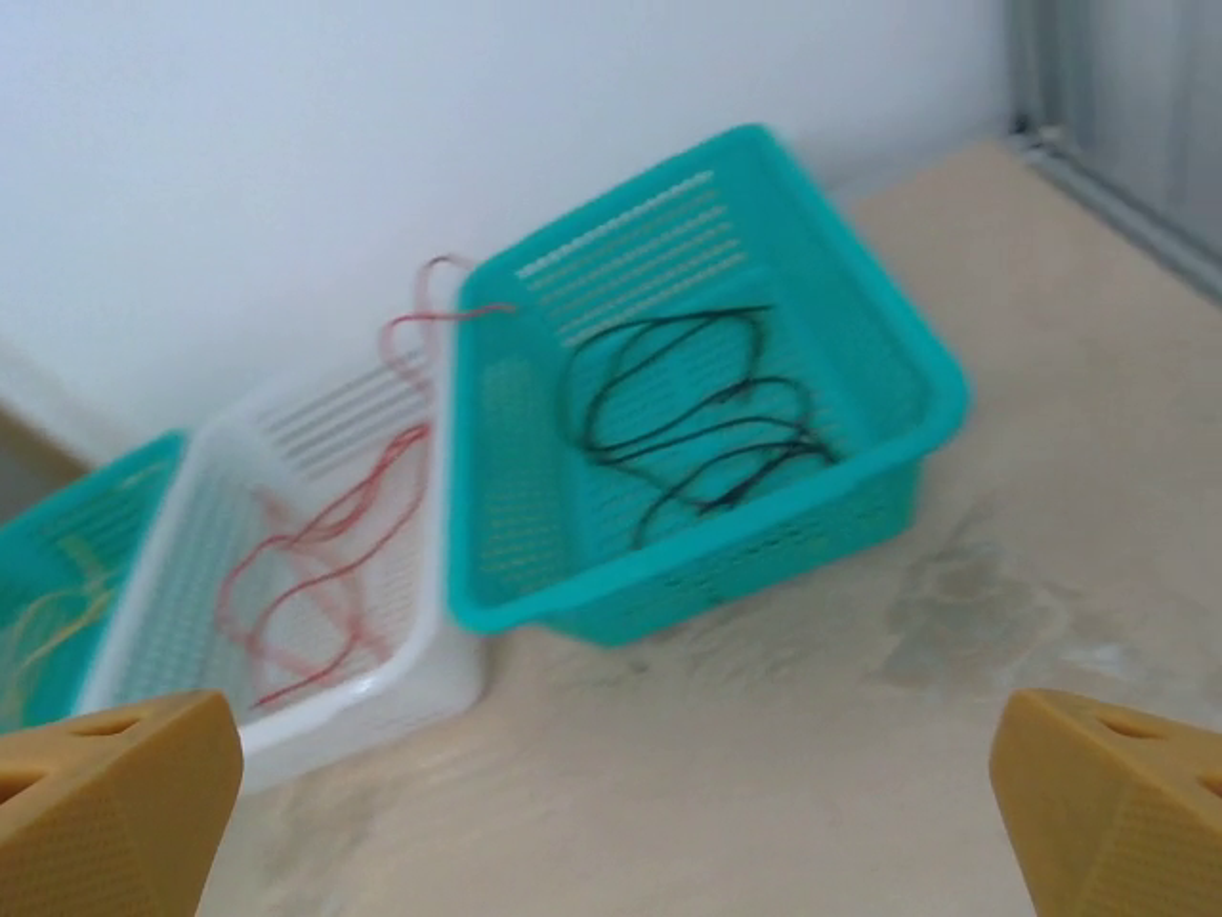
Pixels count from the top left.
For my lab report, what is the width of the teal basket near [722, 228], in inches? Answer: 10.1 inches
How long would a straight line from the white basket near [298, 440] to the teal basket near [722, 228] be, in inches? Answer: 15.9 inches
